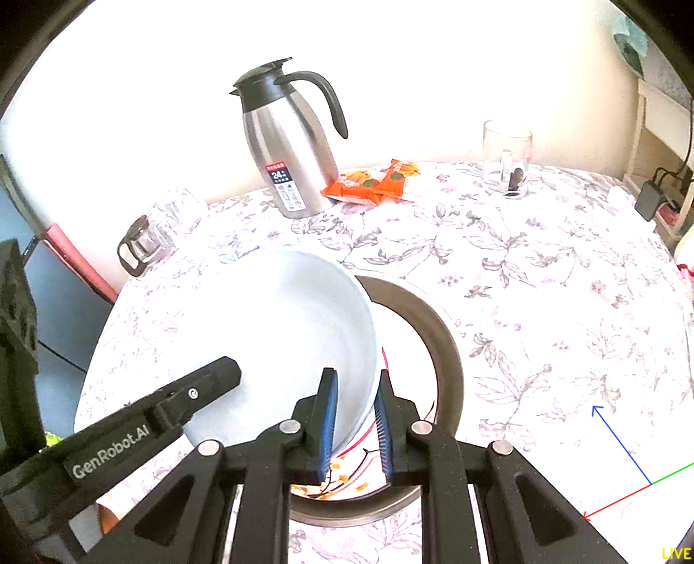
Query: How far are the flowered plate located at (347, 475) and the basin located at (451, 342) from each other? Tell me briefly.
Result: Roughly 136mm.
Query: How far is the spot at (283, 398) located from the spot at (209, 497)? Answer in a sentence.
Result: My estimate is 101mm.
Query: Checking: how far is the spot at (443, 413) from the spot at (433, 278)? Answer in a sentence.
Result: It's about 174mm.
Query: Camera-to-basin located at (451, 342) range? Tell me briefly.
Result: Roughly 202mm.
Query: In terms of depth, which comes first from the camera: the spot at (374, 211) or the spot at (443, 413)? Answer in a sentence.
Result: The spot at (443, 413) is closest.
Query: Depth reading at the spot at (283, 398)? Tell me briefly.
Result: Approximately 147mm.
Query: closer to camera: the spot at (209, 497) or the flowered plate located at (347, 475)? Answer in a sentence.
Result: It looks like the spot at (209, 497) is nearer.
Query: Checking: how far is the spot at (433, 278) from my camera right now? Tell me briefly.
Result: Estimated at 307mm.
